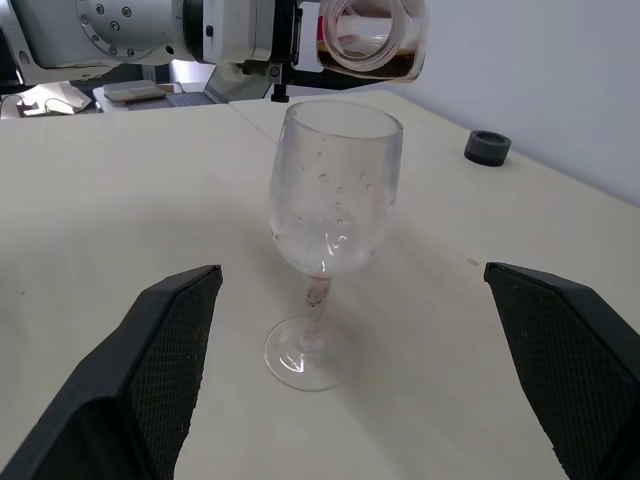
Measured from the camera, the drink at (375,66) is 21 cm away.
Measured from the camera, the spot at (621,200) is 55 cm away.
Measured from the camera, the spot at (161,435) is 7 cm away.
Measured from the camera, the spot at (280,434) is 24 cm away.
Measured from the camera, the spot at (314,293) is 24 cm away.
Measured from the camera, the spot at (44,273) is 33 cm away.
